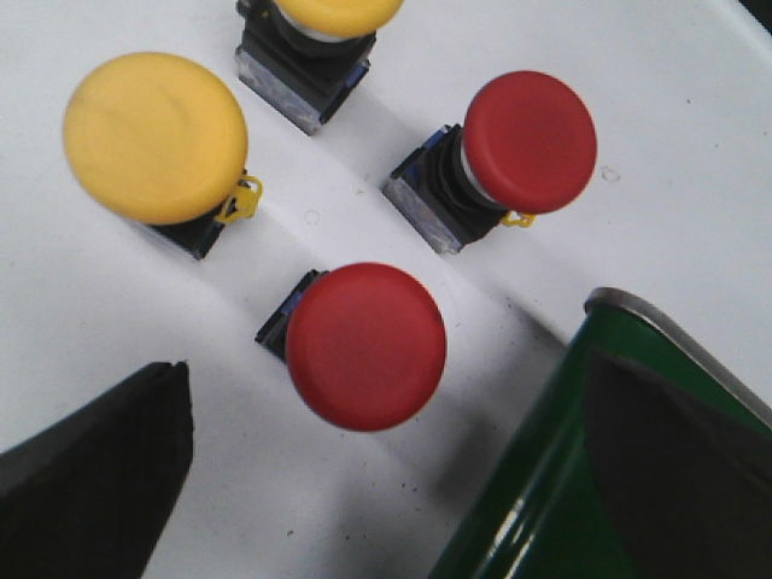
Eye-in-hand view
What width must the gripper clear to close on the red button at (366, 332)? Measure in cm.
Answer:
about 3.8 cm
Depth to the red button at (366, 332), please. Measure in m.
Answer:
about 0.136 m
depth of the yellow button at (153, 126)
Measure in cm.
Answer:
about 12.9 cm
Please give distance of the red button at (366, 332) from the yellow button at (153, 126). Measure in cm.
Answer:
about 6.5 cm
